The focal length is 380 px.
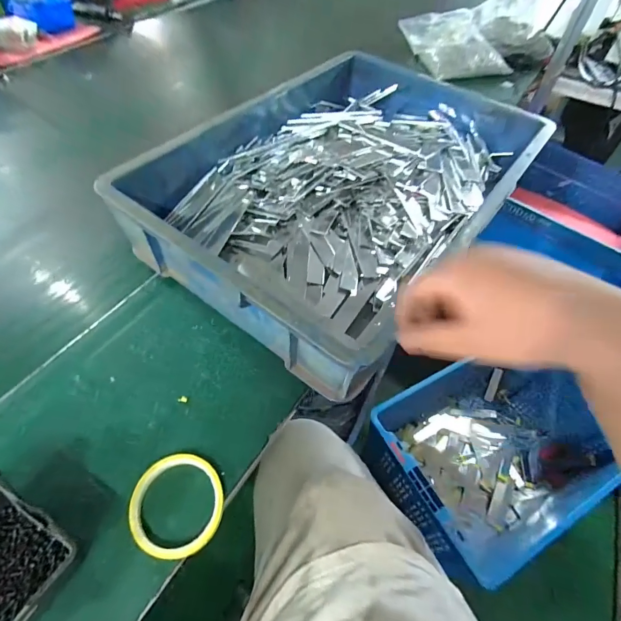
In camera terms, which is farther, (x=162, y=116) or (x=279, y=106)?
(x=162, y=116)

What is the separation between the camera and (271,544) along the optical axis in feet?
1.660

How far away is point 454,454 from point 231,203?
3.227 ft

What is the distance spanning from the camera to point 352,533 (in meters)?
0.467

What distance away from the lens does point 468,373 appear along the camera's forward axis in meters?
1.243

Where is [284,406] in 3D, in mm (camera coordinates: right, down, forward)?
(-32, 115, 452)

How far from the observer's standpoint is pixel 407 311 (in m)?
0.299

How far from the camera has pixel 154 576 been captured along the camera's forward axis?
350 mm

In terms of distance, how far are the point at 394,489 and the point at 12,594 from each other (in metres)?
0.881

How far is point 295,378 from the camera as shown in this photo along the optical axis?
467 millimetres

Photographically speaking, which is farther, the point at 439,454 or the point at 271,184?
the point at 439,454

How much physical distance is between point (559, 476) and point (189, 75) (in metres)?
1.633

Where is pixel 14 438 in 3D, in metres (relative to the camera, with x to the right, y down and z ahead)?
(-0.329, 0.143, 0.419)

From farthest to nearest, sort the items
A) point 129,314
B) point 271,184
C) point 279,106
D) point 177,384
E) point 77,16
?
point 77,16, point 279,106, point 271,184, point 129,314, point 177,384

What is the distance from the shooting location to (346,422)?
1167 millimetres

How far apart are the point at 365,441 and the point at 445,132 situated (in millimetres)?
807

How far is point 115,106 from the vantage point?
3.249ft

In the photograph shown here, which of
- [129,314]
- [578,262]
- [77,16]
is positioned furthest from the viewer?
[77,16]

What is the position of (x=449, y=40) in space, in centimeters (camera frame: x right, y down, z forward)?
(38.4, -74.5, 103.8)

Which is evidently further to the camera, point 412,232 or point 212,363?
point 412,232

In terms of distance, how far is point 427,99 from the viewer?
79.2cm

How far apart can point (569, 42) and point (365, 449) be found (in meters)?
1.286

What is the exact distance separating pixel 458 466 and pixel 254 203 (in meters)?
0.969
